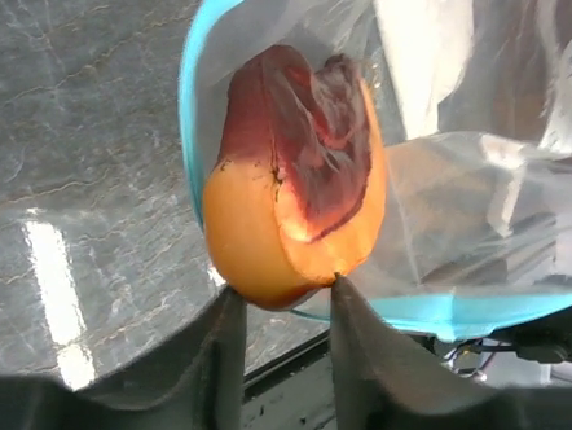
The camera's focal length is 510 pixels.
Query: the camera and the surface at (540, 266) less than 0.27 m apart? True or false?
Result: true
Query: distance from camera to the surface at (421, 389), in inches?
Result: ~2.8 in
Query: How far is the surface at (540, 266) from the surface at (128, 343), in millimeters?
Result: ~237 mm
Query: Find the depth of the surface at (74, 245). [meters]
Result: ~0.278 m
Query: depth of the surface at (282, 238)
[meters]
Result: ~0.120 m
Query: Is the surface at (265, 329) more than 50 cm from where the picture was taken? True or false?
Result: false
